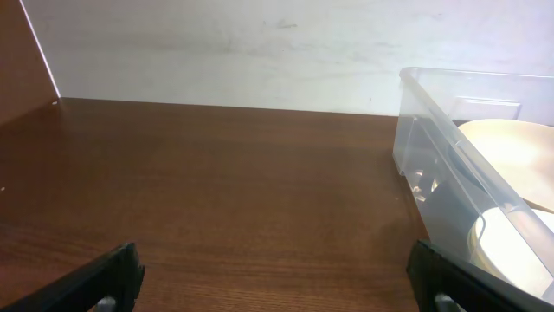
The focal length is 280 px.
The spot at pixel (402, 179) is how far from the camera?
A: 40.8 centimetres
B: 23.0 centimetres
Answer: A: 40.8 centimetres
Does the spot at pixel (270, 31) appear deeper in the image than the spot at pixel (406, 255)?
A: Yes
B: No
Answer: A: Yes
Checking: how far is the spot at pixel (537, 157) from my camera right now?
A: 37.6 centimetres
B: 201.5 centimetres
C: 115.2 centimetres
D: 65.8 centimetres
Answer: A: 37.6 centimetres
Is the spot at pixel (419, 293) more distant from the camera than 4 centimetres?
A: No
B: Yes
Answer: B: Yes
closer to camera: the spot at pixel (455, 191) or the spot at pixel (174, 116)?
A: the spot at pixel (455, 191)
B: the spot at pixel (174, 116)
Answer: A: the spot at pixel (455, 191)
